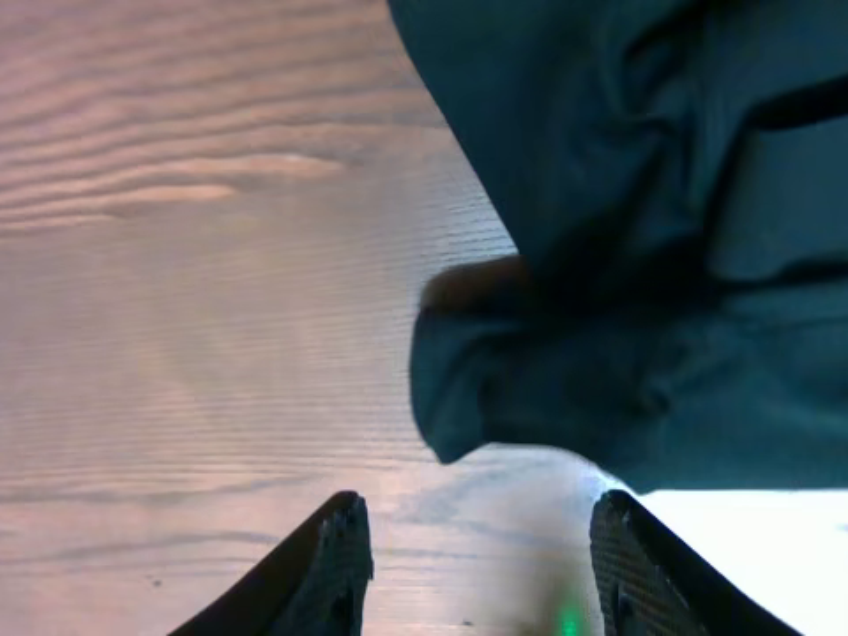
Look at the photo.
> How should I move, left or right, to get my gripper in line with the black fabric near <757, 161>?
Right, I think.
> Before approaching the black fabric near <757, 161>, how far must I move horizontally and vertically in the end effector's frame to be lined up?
It's 9.3 centimetres right and 3.5 centimetres up.
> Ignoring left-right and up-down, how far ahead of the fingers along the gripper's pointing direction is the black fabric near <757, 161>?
The black fabric near <757, 161> is 12.4 centimetres ahead.
